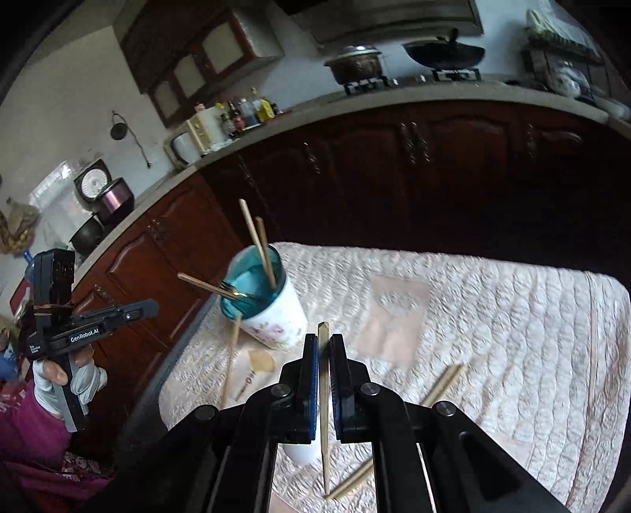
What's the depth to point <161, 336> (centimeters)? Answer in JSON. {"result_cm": 118.1}
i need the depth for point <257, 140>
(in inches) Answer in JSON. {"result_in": 36.8}
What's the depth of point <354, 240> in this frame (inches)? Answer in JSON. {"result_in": 46.1}
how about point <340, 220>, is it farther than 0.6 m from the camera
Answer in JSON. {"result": true}
